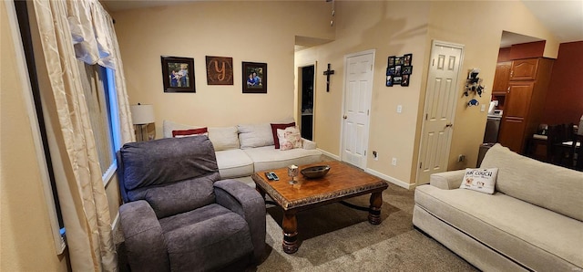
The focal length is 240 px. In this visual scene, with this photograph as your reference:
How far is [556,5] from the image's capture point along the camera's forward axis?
11.3ft

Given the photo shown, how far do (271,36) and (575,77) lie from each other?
17.9ft

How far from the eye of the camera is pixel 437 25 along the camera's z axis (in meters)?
2.94

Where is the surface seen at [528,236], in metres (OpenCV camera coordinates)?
(1.55, 0.66, 1.54)

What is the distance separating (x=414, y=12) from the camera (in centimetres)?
299

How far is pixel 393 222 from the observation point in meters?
2.44

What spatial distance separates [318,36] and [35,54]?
12.5 ft

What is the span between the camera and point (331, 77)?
4.57 metres

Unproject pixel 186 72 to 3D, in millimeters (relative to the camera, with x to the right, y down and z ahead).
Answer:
(-1529, -920, 3418)

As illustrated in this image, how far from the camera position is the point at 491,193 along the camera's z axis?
2.12m

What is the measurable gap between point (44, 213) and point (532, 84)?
6545 mm

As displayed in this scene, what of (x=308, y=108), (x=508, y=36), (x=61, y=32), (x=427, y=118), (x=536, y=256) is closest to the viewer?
(x=61, y=32)

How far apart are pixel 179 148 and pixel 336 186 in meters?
1.43

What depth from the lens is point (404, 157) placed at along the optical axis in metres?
3.29

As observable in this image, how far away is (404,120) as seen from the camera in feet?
10.6

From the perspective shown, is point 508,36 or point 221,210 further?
point 508,36

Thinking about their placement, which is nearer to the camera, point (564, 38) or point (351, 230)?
point (351, 230)

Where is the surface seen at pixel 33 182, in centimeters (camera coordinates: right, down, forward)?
(-116, 21, 105)

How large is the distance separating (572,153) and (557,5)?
86.3 inches

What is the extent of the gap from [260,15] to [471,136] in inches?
151

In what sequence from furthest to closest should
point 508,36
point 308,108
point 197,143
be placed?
point 308,108 > point 508,36 > point 197,143

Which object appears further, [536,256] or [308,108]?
[308,108]

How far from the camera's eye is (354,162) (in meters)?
4.23
